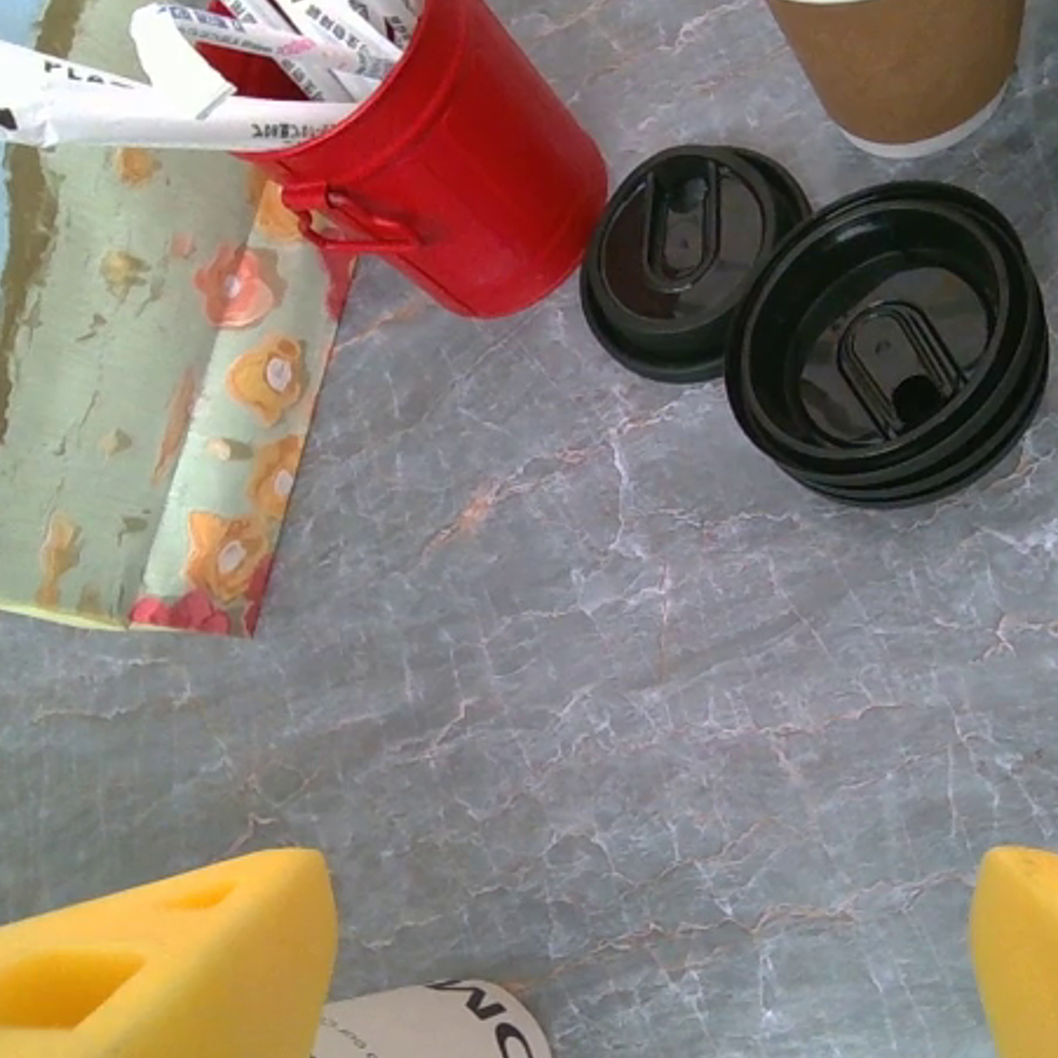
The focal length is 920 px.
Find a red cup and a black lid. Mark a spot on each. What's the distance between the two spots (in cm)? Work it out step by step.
Red cup: pixel (463, 174), depth ~ 29.4 cm
Black lid: pixel (693, 224), depth ~ 32.3 cm
Offset in the image plane ~ 7.6 cm
Depth offset = 32.3 - 29.4 = 2.9 cm
Total distance = sqrt(offset in the image plane**2 + depth offset**2) = sqrt(7.6**2 + 2.9**2) = 8.1 cm
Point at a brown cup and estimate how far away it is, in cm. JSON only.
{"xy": [906, 64], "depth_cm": 26.1}
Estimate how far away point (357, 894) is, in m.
0.336
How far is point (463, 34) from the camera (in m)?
0.273
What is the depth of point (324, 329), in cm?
39.3
